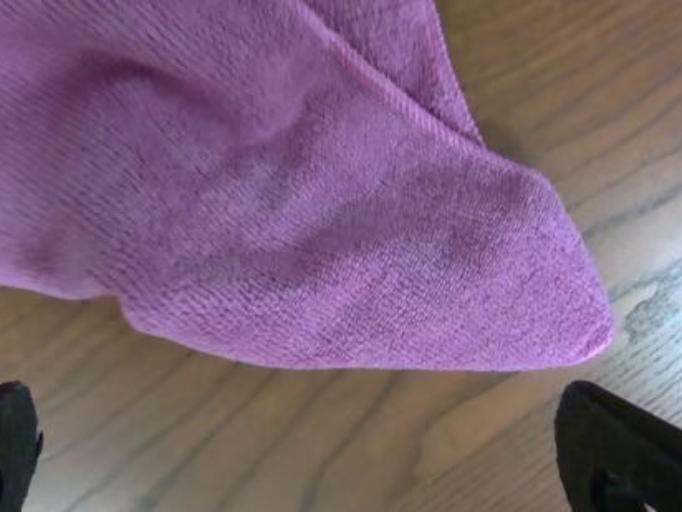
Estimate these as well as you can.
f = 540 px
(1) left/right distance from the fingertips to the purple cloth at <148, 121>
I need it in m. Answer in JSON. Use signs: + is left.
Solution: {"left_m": 0.038}
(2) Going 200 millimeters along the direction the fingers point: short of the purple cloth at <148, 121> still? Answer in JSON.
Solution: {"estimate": false}
